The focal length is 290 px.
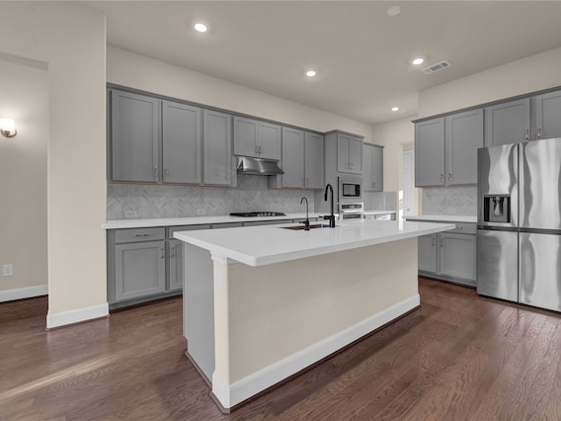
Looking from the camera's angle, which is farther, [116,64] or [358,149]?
[358,149]

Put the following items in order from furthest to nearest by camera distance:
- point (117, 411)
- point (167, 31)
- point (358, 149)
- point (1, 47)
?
point (358, 149)
point (167, 31)
point (1, 47)
point (117, 411)

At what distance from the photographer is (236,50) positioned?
350 cm

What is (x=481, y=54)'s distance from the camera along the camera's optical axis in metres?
3.60

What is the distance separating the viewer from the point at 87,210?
2.75 meters

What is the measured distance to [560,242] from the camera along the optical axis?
9.51 ft

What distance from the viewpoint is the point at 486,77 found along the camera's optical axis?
4.03m

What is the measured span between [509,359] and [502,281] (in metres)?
1.53

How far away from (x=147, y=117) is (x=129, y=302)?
2135 millimetres

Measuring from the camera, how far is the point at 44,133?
3.42 meters

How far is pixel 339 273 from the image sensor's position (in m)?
2.18

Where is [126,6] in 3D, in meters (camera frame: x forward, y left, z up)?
(2.71, 1.45, 1.92)

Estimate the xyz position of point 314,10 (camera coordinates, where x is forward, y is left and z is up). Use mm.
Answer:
(2761, -328, 1924)

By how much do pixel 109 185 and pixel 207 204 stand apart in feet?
4.21

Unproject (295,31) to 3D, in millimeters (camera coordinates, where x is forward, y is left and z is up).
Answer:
(3104, -166, 1938)

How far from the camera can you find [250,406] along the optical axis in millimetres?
1600

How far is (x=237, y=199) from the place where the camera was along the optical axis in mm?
4577

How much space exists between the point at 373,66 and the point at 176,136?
2.82m

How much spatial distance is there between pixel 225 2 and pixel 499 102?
3.60 metres

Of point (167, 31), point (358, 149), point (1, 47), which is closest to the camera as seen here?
point (1, 47)

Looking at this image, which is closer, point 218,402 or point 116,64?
point 218,402

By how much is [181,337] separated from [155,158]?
2.13 m
